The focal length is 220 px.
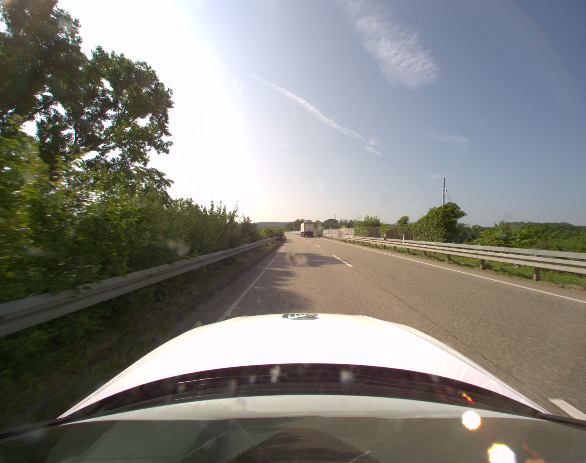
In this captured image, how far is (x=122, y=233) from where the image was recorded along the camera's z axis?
119 inches

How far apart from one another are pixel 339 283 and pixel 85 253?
18.1 feet

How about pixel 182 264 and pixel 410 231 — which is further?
pixel 410 231

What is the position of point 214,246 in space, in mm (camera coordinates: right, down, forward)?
(-2590, 493, 6887)

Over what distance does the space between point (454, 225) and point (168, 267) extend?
59.5 ft

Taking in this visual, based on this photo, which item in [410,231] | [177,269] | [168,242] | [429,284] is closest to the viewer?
[168,242]

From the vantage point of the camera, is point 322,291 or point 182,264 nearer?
point 182,264

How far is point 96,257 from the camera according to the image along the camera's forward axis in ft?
9.43

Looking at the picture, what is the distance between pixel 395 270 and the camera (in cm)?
858

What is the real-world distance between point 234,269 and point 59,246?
18.3ft

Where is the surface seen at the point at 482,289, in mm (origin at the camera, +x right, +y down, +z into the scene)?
(4746, 1510, 5621)

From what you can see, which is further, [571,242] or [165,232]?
[571,242]

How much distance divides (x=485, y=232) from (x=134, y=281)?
18582 millimetres

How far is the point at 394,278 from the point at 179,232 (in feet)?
20.6

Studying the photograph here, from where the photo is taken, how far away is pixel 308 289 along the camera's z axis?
585 cm

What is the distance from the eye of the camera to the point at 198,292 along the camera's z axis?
16.6 feet

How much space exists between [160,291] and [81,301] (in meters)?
1.70

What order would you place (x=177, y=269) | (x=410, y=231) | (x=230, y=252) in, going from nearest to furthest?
(x=177, y=269) < (x=230, y=252) < (x=410, y=231)

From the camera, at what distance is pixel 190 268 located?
5337mm

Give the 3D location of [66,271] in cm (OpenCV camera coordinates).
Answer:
(-275, 49, 261)

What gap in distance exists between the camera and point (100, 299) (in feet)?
9.72

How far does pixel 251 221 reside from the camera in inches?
564

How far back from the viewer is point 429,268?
8882mm
